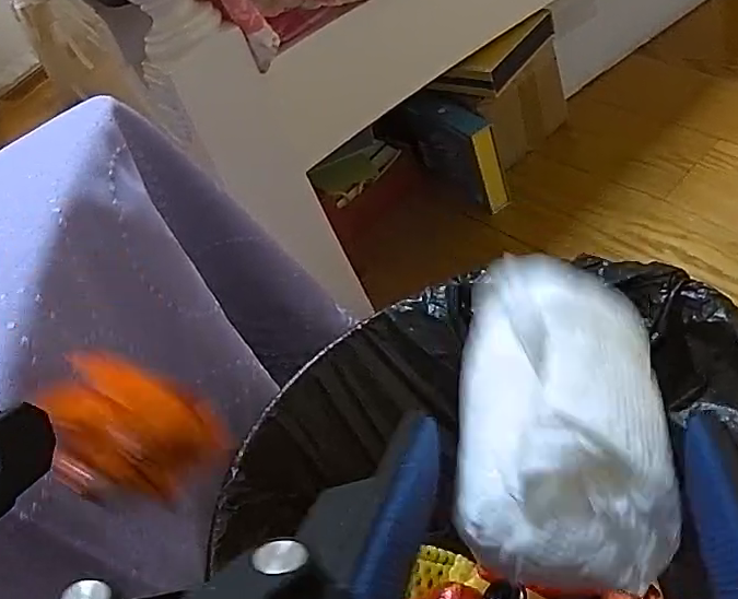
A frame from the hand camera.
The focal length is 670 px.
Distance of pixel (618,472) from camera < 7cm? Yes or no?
No.

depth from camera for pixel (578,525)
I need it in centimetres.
It's about 9.3cm away.

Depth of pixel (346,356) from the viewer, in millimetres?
It's about 351mm away.

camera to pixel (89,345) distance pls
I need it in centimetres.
It's roughly 26.0cm from the lens.

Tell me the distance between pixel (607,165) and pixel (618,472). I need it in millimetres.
Around 1058mm, point to point.

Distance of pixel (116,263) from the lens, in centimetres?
29.5cm, roughly.

